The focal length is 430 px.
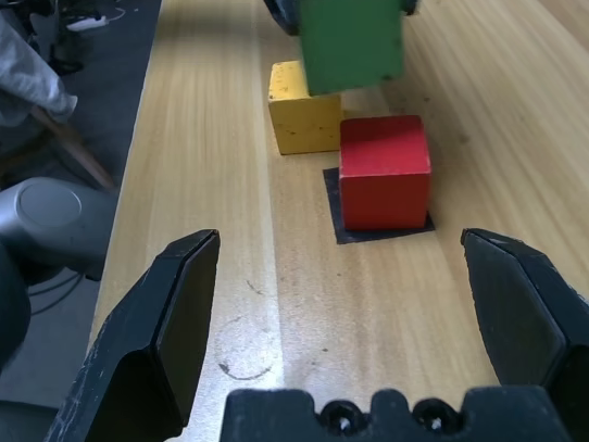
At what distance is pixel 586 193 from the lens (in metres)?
0.21

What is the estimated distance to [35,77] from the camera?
115.2 centimetres

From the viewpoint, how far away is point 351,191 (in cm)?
19.7

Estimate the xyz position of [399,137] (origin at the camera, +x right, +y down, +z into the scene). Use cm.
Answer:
(4.9, -3.9, 19.9)

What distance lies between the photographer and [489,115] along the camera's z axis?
25.7cm

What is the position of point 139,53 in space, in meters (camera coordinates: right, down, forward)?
(-0.736, -0.798, 2.042)

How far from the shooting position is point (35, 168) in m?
1.67

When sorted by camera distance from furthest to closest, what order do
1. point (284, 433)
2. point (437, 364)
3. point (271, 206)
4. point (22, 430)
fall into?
point (22, 430) → point (271, 206) → point (437, 364) → point (284, 433)

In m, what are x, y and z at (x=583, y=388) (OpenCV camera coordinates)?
(0.052, 0.030, 0.075)

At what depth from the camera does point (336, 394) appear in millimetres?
169

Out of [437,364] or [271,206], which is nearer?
[437,364]

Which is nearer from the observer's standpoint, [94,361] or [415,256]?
[94,361]

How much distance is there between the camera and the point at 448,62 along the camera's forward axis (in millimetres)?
297

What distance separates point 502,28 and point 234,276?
0.27 m

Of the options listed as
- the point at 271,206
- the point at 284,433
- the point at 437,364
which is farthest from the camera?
the point at 271,206

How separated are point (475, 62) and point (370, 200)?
0.536ft

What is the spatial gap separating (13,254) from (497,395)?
47.0 cm

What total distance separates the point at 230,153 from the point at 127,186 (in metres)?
0.07

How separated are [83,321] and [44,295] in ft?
0.57

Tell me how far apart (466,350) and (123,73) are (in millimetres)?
2093

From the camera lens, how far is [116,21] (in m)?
2.31

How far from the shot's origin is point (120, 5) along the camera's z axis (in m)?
2.44

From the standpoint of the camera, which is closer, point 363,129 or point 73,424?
point 73,424
